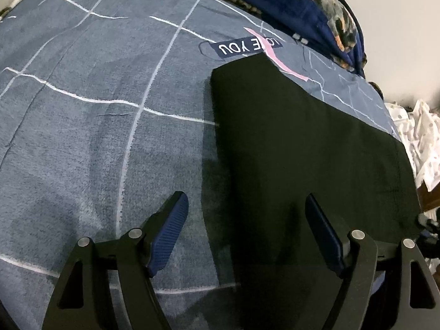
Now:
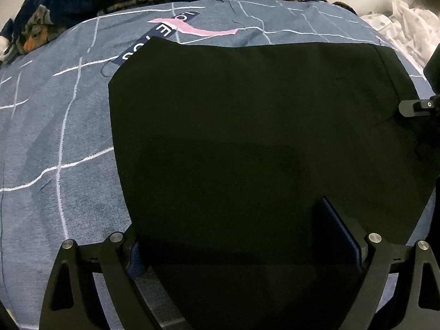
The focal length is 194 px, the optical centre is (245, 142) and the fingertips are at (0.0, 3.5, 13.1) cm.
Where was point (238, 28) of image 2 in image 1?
[308, 77]
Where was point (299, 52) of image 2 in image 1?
[348, 121]
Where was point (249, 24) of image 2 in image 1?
[314, 77]
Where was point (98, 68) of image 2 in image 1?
[196, 41]
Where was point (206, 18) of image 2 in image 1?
[285, 53]
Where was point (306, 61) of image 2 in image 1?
[349, 130]
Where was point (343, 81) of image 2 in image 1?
[365, 154]
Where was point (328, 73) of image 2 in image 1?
[358, 144]
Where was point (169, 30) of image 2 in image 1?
[259, 47]
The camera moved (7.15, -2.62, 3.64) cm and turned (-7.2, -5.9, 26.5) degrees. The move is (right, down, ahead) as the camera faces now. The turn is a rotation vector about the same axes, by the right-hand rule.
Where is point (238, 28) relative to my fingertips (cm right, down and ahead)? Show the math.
Match in image 1: (308, 77)
Lens distortion: too large to triangulate
Estimated depth ≈ 23.4 cm
Right of the camera ≈ -1.0 cm
Down from the camera ≈ -15.7 cm
Offset = (right, down, depth) − fingertips = (-1.0, -15.7, 23.4) − (0.0, 3.5, 13.1) = (-1.0, -19.2, 10.3) cm
Between the fingers? no
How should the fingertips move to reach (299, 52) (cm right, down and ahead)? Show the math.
Match in image 1: (348, 121)
Lens distortion: too large to triangulate
Estimated depth ≈ 16.5 cm
Right of the camera ≈ 5.1 cm
Down from the camera ≈ -8.6 cm
Offset = (right, down, depth) − fingertips = (5.1, -8.6, 16.5) − (0.0, 3.5, 13.1) = (5.1, -12.1, 3.4) cm
Between the fingers? no
